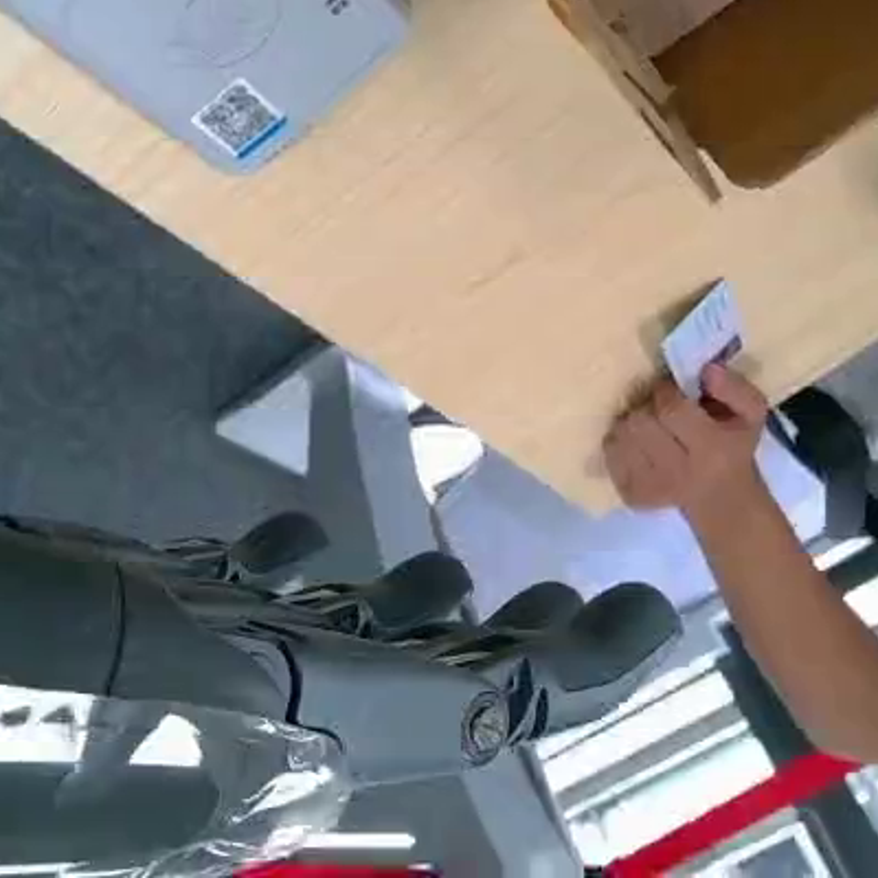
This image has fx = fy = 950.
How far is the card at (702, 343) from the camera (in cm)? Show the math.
True span ≈ 5.8 cm
Edge pixels: (672, 379), (736, 304)
Apparent span = sqrt((736 - 672)^2 + (379 - 304)^2) = 99 px
Depth = focal length * true span / apparent span = 950 * 5.8 / 99 = 55.7 cm
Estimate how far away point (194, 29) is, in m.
0.281
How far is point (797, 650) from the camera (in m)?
0.673
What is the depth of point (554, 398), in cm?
56.5
